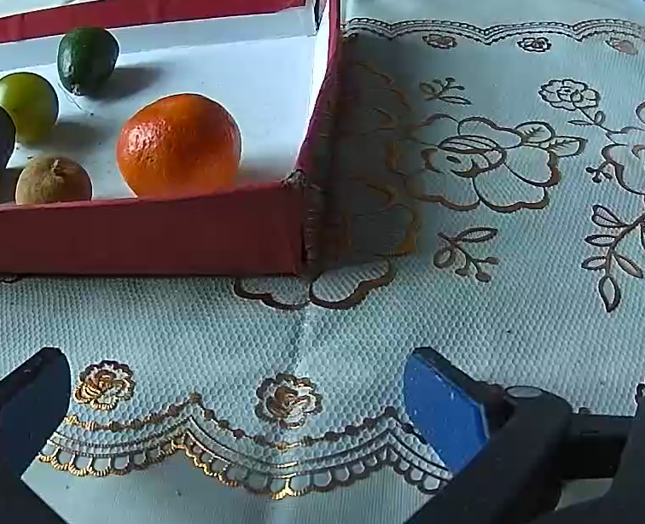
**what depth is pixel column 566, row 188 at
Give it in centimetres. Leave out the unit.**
22.3

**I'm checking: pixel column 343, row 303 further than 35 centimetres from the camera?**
no

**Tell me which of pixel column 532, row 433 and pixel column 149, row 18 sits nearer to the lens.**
pixel column 532, row 433

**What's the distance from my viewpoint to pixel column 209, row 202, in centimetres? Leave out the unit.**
17.7

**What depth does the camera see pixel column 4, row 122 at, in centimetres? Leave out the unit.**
23.8

